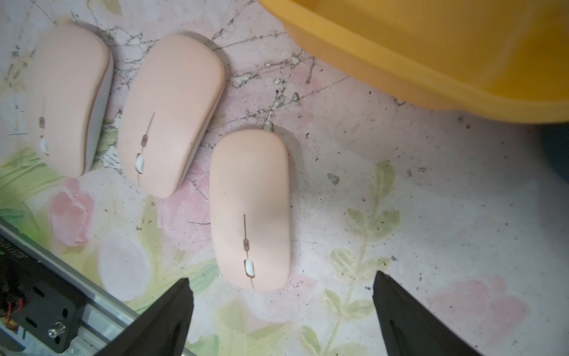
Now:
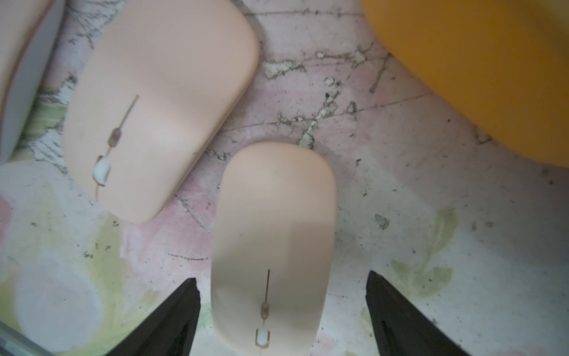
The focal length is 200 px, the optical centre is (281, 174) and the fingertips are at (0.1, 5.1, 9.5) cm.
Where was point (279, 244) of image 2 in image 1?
[249, 197]
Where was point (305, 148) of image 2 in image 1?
[267, 131]
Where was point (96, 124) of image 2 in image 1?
[134, 134]
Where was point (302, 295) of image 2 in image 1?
[270, 232]
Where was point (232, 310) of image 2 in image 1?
[226, 249]
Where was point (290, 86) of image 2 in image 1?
[251, 90]
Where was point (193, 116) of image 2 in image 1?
[187, 119]
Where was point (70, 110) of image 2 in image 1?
[120, 131]
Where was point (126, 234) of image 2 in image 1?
[160, 210]
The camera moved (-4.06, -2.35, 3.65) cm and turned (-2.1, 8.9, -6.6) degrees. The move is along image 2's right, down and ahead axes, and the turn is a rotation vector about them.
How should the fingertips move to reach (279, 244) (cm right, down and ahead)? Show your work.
Same point in image 1: (249, 197)
Lens distortion: small
Corrected for the turn = (249, 197) rotated by (2.1, -8.9, 6.6) degrees = (214, 185)
Parallax in x = 214 - 279 = -65 px
Pixels from centre = 214 - 281 = -67 px
Depth = (focal length × move right - pixels from centre × move ahead) / parallax = (200 × (-4.06) - (-67) × 3.65) / (-65) = (-812 - (-244.55)) / (-65) = -567.45 / (-65) = 8.7 cm
Right of the camera ≈ -0.1 cm
Down from the camera ≈ 2.8 cm
From the fingertips = (right, down, depth) - fingertips = (-0.1, 2.8, 8.7) - (0.1, 5.1, 9.5) = (-0.2, -2.3, -0.8) cm
Between the fingers? no
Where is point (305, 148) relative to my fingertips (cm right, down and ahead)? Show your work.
Same point in image 1: (267, 131)
Lens distortion: small
Corrected for the turn = (267, 131) rotated by (2.1, -8.9, 6.6) degrees = (241, 119)
Parallax in x = 241 - 305 = -64 px
Pixels from centre = 241 - 281 = -40 px
Depth = (focal length × move right - pixels from centre × move ahead) / parallax = (200 × (-4.06) - (-40) × 3.65) / (-64) = (-812 - (-146)) / (-64) = -666 / (-64) = 10.4 cm
Right of the camera = (x - centre x) × depth / focal length = (305 - 281) × 10.4 / 200 = 1.2 cm
Down from the camera = (y - centre y) × depth / focal length = (148 - 174) × 10.4 / 200 = -1.4 cm
From the fingertips = (right, down, depth) - fingertips = (1.2, -1.4, 10.4) - (0.1, 5.1, 9.5) = (1.1, -6.5, 0.9) cm
Between the fingers? no
